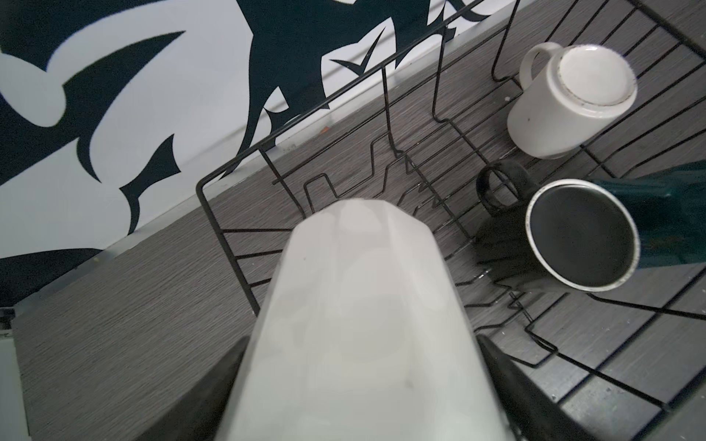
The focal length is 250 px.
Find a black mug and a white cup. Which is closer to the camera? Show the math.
Black mug: pixel (560, 241), depth ~ 18.2 cm
White cup: pixel (582, 90), depth ~ 23.1 cm
Comparison: 18.2 < 23.1
Closer: black mug
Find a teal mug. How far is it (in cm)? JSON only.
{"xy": [651, 199], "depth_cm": 21.2}
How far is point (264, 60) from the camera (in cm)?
27.5
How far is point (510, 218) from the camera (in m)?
0.212
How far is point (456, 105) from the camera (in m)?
0.356
